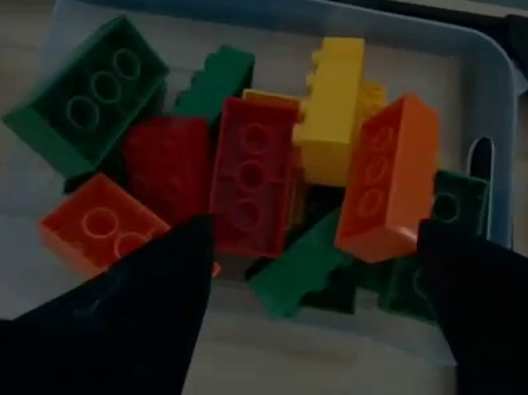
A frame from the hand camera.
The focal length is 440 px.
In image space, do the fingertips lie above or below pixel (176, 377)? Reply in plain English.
In the image, the fingertips are above pixel (176, 377).
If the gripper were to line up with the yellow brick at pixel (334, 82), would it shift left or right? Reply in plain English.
With respect to the fingers, the yellow brick at pixel (334, 82) is located on the right.
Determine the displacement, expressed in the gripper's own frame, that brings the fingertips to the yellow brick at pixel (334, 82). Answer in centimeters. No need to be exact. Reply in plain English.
The hand-frame displacement from the fingertips to the yellow brick at pixel (334, 82) is 1 centimeter right, 2 centimeters up and 9 centimeters forward.
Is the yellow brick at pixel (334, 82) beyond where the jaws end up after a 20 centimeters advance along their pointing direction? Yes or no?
No
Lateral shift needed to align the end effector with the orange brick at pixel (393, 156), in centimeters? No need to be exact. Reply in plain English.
Lining my fingers up with the orange brick at pixel (393, 156) takes a sideways move of 3 centimeters right.
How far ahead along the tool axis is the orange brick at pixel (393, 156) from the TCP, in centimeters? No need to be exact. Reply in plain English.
Counting only the direction the gripper points, the orange brick at pixel (393, 156) is ahead of the jaw tips by 6 centimeters.
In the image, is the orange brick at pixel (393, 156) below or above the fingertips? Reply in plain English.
In the image, the orange brick at pixel (393, 156) is above the fingertips.
